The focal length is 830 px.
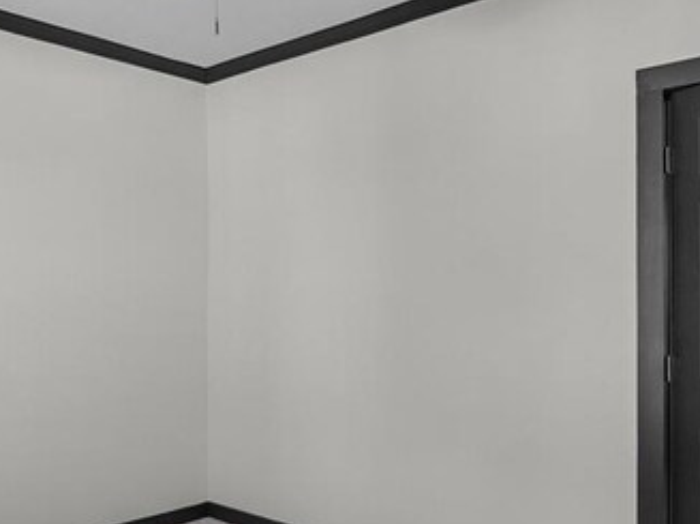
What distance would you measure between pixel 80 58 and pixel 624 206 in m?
2.62

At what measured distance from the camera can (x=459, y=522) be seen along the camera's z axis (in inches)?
141

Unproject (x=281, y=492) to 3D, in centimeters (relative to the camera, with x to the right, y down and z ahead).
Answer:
(-36, 122, 429)

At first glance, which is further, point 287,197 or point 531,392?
point 287,197

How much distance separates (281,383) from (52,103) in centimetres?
183

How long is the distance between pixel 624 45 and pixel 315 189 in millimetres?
1584

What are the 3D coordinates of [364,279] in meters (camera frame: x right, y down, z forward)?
(0.06, 0.08, 3.98)

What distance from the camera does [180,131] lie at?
458cm

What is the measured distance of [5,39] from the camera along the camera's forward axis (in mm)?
3722

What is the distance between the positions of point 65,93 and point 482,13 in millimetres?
1990

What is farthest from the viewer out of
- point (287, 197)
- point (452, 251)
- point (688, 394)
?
point (287, 197)

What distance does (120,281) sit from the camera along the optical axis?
13.8 feet

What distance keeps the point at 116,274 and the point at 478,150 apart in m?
1.92

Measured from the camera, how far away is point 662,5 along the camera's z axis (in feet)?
10.3

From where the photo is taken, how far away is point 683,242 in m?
3.09

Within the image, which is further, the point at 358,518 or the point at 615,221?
the point at 358,518

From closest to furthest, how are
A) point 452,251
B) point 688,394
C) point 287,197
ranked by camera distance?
point 688,394
point 452,251
point 287,197

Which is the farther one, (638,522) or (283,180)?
(283,180)

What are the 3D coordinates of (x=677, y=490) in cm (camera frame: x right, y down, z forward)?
(115, 82, 307)

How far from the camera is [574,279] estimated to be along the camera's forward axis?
10.9ft

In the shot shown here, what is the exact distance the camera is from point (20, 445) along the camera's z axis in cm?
370

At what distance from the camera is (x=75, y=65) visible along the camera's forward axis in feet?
13.2

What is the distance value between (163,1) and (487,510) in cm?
262
